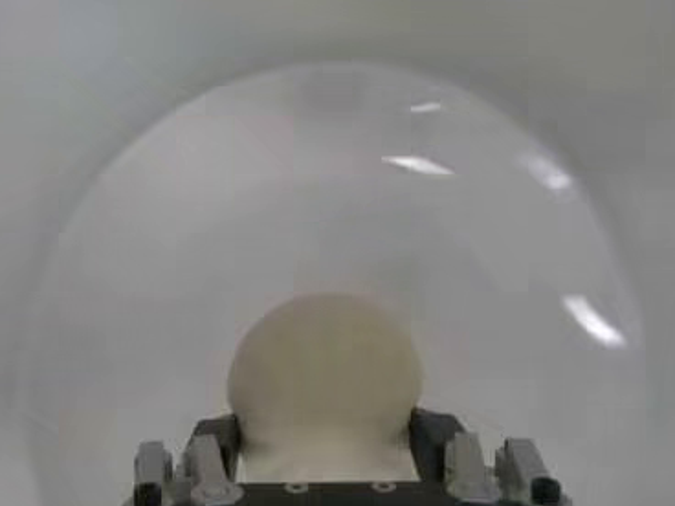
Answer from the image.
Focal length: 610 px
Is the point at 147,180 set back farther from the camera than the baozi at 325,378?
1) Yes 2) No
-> 1
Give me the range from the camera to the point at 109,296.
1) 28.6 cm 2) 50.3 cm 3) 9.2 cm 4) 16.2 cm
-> 1
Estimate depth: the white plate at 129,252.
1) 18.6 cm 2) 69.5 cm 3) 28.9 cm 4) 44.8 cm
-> 3
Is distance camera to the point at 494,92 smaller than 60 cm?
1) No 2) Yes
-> 2
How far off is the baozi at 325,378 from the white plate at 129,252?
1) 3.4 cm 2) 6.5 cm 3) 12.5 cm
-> 3
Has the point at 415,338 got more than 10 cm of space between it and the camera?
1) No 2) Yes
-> 2
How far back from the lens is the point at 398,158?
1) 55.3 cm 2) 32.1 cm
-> 2
